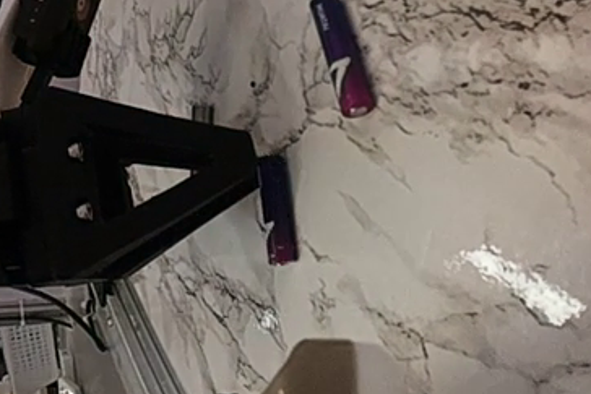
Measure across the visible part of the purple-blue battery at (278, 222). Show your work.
Physical size ≈ 4.4 cm
Opposite edges: (270, 156), (283, 263)
Apparent size = √((283 - 270)² + (263 - 156)²) = 108 px
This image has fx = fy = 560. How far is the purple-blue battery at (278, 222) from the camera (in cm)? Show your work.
Depth = focal length · physical size / apparent size = 560 · 4.4 / 108 = 22.8 cm
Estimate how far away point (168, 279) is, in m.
0.35
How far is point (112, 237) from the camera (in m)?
0.18
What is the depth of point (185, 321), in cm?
32.3
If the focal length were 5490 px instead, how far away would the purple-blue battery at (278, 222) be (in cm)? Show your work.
Depth = focal length · physical size / apparent size = 5490 · 4.4 / 108 = 223.7 cm
